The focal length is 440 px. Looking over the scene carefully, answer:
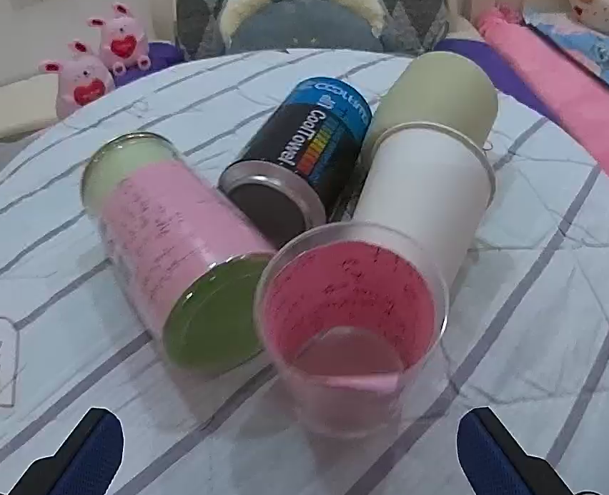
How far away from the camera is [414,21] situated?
36.71 inches

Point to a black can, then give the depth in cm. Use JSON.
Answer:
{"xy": [297, 155], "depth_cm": 22.3}

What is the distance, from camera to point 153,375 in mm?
196

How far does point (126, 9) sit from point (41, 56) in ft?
2.158

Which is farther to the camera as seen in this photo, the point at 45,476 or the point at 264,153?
the point at 264,153

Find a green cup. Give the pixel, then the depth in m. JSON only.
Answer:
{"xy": [440, 94], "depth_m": 0.256}

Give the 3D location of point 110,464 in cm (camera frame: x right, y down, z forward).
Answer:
(-5.0, 5.5, 9.6)

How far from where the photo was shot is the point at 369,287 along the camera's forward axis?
7.22 inches

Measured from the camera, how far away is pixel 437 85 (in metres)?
0.261

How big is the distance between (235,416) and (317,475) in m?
0.045

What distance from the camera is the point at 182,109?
38.7 centimetres

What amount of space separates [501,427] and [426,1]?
3.502 feet

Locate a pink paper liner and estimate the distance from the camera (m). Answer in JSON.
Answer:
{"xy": [351, 327], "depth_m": 0.213}

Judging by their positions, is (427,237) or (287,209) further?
(287,209)

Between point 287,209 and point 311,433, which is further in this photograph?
point 287,209

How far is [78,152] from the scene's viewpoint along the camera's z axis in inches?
13.78

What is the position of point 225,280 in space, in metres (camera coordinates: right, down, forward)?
(-0.030, 0.012, 0.165)

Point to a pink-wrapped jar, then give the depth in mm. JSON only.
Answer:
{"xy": [183, 248], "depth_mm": 170}

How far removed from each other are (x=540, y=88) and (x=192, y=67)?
69.1 cm

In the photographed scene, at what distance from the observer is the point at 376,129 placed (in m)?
0.255

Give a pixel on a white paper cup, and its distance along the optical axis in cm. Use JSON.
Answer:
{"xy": [422, 198], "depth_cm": 19.6}

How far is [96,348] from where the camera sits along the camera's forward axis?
207 mm
